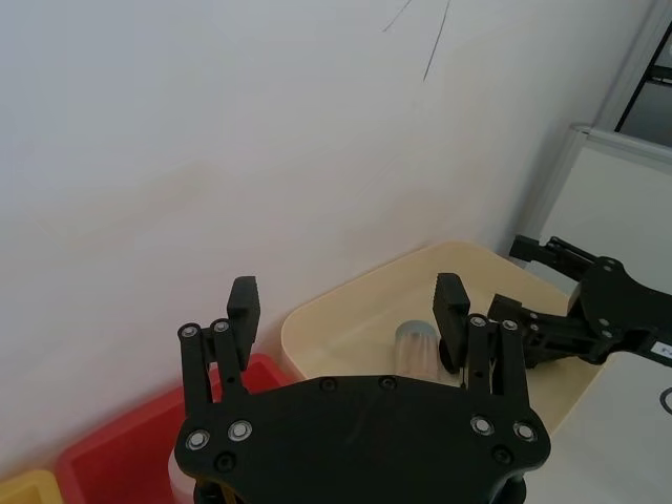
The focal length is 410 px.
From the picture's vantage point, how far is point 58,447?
298 millimetres

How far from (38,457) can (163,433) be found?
0.086 metres

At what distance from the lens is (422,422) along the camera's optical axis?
102 millimetres

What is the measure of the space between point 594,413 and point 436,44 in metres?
0.476

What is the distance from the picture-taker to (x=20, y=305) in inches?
9.24

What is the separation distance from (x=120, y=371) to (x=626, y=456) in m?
0.538

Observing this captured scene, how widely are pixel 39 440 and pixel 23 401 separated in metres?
0.041

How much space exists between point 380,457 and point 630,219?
96.4 cm

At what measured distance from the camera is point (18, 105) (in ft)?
0.634

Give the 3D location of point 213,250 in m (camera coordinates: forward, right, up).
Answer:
(0.327, -0.096, 0.003)

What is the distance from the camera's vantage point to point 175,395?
351 mm

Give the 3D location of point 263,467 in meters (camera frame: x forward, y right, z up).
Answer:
(0.093, -0.016, -0.048)

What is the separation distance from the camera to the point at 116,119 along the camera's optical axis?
0.228 metres

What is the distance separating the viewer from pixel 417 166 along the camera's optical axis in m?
0.504

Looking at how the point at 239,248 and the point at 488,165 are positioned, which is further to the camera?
the point at 488,165

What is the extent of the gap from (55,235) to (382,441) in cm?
22.3

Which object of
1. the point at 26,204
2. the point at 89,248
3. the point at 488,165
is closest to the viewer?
the point at 26,204

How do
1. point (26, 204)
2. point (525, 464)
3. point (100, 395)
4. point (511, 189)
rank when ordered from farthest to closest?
point (511, 189), point (100, 395), point (26, 204), point (525, 464)

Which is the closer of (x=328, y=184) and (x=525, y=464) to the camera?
(x=525, y=464)

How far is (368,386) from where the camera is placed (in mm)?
112

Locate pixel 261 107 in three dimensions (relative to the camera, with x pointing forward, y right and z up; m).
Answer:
(0.297, -0.053, 0.105)

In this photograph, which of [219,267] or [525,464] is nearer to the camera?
[525,464]

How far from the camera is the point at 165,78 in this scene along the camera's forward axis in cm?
23.7
